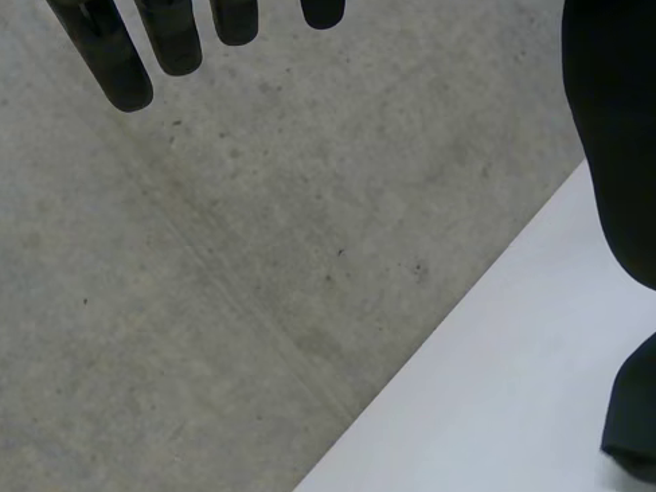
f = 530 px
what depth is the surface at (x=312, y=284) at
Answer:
It's roughly 680mm from the lens.
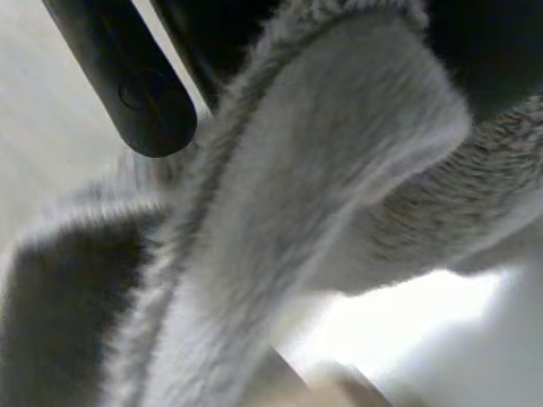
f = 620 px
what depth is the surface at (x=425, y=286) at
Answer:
It's roughly 461mm from the lens.
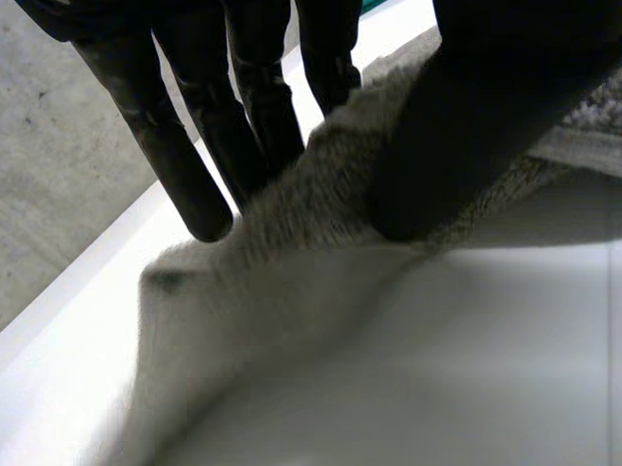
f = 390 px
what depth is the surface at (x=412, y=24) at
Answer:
It's roughly 343mm from the lens.
